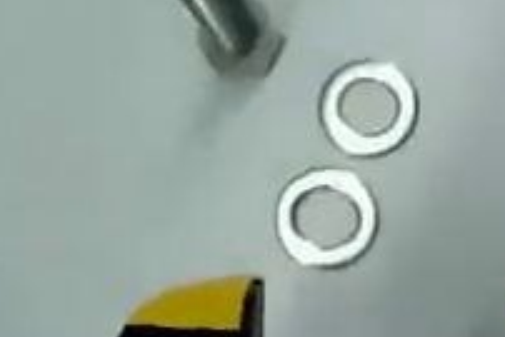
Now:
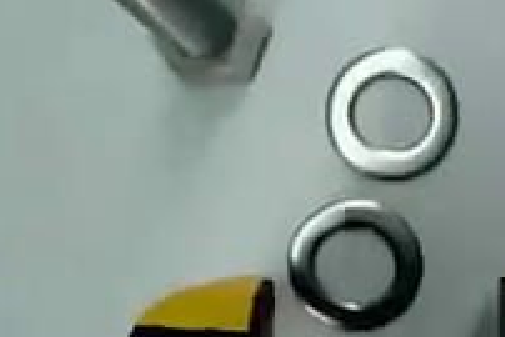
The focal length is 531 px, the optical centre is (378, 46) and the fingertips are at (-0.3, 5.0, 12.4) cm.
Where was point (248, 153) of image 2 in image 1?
[256, 131]
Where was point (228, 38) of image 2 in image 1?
[252, 41]
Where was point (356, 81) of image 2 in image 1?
[344, 81]
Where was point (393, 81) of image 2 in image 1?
[372, 84]
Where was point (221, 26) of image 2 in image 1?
[247, 30]
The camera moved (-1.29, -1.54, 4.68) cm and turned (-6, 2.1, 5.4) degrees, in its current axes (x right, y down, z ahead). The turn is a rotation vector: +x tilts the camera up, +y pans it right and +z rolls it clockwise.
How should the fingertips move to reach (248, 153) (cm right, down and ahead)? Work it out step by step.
Same point in image 1: (256, 131)
Lens distortion: small
Corrected for the turn = (256, 131) rotated by (6, -2.1, -5.4) degrees = (243, 87)
Parallax in y = 87 - 153 = -66 px
Pixels from centre = 87 - 46 = 41 px
Depth = (focal length * move down - pixels from centre * move ahead) / parallax = (531 * (-1.54) - 41 * 4.68) / (-66) = (-817.74 - 191.88) / (-66) = -1009.62 / (-66) = 15.3 cm
Right of the camera ≈ -3.9 cm
Down from the camera ≈ 3.2 cm
Offset = (right, down, depth) - fingertips = (-3.9, 3.2, 15.3) - (-0.3, 5.0, 12.4) = (-3.6, -1.8, 2.9) cm
Between the fingers? no
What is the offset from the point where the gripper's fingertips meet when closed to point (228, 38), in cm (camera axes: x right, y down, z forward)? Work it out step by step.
Same point in image 1: (252, 41)
Lens distortion: small
Corrected for the turn = (252, 41) rotated by (6, -2.1, -5.4) degrees = (228, -2)
Parallax in y = -2 - 38 = -40 px
Pixels from centre = -2 - 46 = -48 px
Depth = (focal length * move down - pixels from centre * move ahead) / parallax = (531 * (-1.54) - (-48) * 4.68) / (-40) = (-817.74 - (-224.64)) / (-40) = -593.1 / (-40) = 14.8 cm
Right of the camera = (x - centre x) * depth / focal length = (228 - 378) * 14.8 / 531 = -4.2 cm
Down from the camera = (y - centre y) * depth / focal length = (38 - 46) * 14.8 / 531 = -0.2 cm
Offset = (right, down, depth) - fingertips = (-4.2, -0.2, 14.8) - (-0.3, 5.0, 12.4) = (-3.9, -5.2, 2.4) cm
Between the fingers? no
